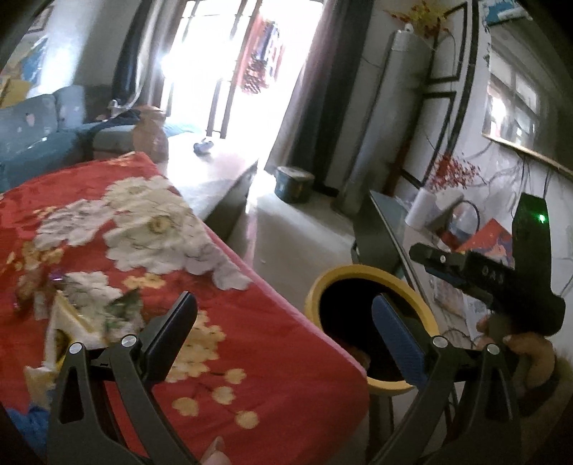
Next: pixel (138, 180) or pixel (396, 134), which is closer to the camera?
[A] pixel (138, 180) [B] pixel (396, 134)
[A]
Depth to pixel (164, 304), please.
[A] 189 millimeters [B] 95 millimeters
[A]
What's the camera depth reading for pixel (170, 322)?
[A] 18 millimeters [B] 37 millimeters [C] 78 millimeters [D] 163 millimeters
[C]
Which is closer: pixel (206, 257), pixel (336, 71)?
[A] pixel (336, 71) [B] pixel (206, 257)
[B]
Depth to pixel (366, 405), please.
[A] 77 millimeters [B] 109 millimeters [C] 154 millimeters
[C]
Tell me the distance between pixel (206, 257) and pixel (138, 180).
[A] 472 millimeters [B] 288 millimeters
[B]
